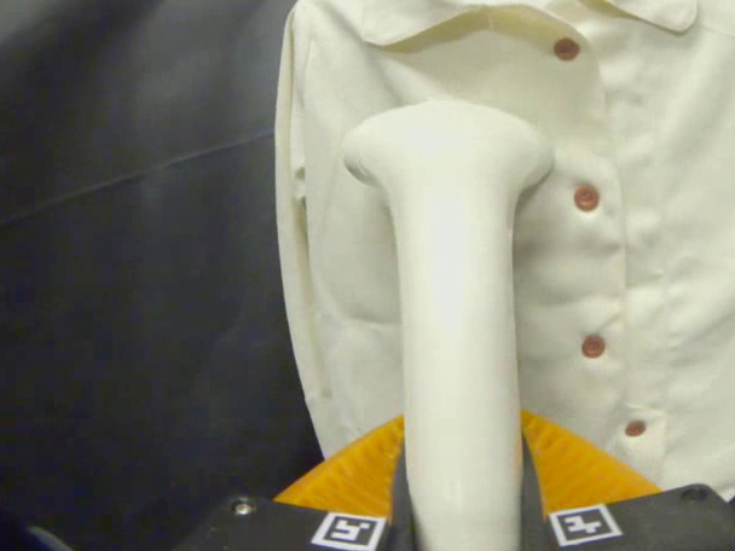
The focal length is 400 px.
Input: Give me the range from the camera to the spot at (476, 47). Use inches.
Output: 7.8 inches
Input: Need depth of the spot at (300, 415) from the camera. Use inches.
Output: 18.0 inches
Input: Give me the range from the camera to the shirt @ (553, 199). Use inches.
Output: 8.0 inches
Input: Which is at less depth: the spot at (229, 193) or the spot at (723, 140)?
Output: the spot at (723, 140)
Input: Quick one: depth of the spot at (649, 338), in inches?
Output: 7.8 inches
Input: Tell me the distance between the spot at (723, 140) and the shirt @ (553, 199). Use inches.
Output: 4.8 inches
